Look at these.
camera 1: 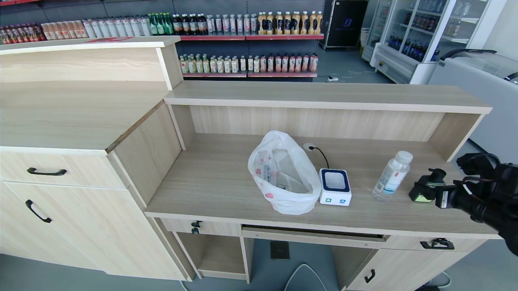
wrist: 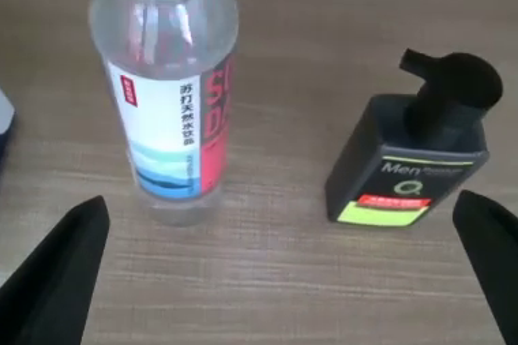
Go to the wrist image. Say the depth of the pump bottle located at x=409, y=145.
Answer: Roughly 0.227 metres from the viewpoint.
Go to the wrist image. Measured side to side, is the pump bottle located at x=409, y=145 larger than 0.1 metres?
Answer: no
